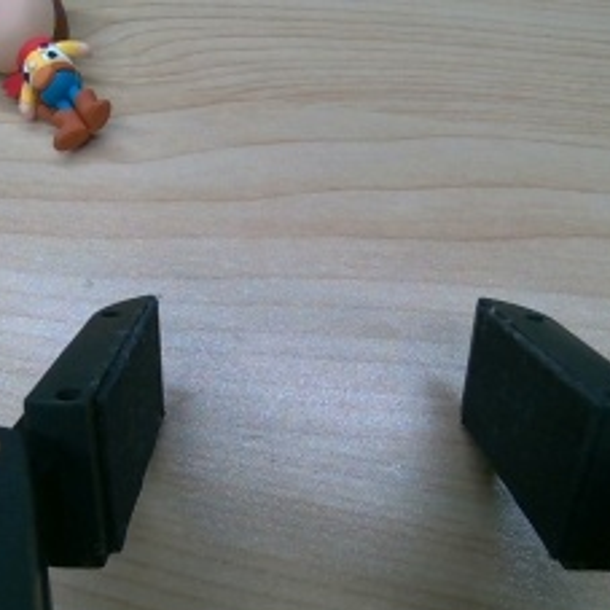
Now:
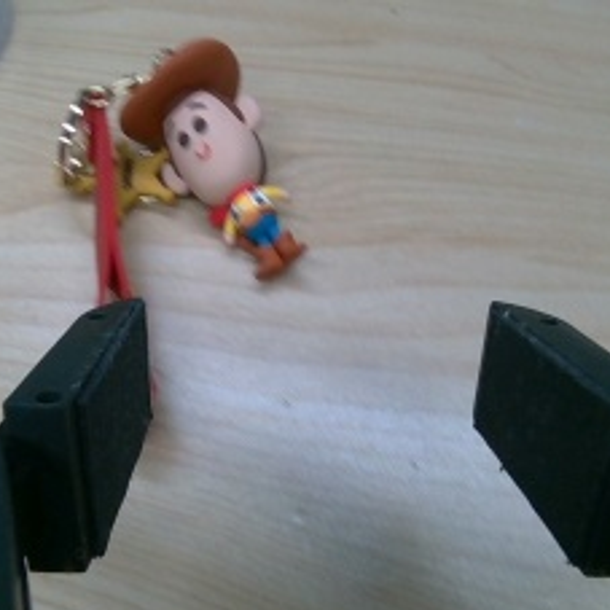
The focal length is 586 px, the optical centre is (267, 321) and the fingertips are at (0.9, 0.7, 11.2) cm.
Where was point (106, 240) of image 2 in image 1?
out of view
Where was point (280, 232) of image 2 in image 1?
[81, 92]
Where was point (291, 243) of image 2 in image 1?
[92, 101]
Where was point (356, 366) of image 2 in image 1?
[175, 236]
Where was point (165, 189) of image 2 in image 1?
out of view
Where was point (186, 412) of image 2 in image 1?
out of view
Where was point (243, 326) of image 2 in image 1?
[42, 204]
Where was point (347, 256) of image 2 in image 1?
[167, 118]
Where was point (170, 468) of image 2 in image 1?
out of view
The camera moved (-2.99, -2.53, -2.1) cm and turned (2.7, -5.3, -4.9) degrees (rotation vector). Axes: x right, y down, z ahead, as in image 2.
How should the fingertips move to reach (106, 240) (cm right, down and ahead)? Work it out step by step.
Match in image 1: out of view, so can't triangulate
Depth by eye ≈ 15.1 cm
Right of the camera = (x − centre x) × depth / focal length = (106 − 267) × 15.1 / 586 = -4.1 cm
Down from the camera = (y − centre y) × depth / focal length = (240 − 321) × 15.1 / 586 = -2.1 cm
Offset = (right, down, depth) − fingertips = (-4.1, -2.1, 15.1) − (0.9, 0.7, 11.2) = (-5.0, -2.8, 3.9) cm
If I closed now, would that point be between the fingertips? no
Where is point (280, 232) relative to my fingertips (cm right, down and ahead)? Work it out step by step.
Match in image 1: (81, 92)
Lens distortion: small
Corrected for the turn = (81, 92) rotated by (-2.7, 5.3, 4.9) degrees = (160, 116)
Disparity in x = 160 − 280 = -120 px
Pixels from centre = 160 − 267 = -107 px
Depth = (focal length × move right − pixels from centre × move ahead) / disparity = (586 × (-2.99) − (-107) × (-2.1)) / (-120) = (-1752.14 − 224.7) / (-120) = -1976.84 / (-120) = 16.5 cm
Right of the camera = (x − centre x) × depth / focal length = (280 − 267) × 16.5 / 586 = 0.4 cm
Down from the camera = (y − centre y) × depth / focal length = (232 − 321) × 16.5 / 586 = -2.5 cm
Offset = (right, down, depth) − fingertips = (0.4, -2.5, 16.5) − (0.9, 0.7, 11.2) = (-0.5, -3.2, 5.3) cm
If I closed now, would that point be between the fingertips? no
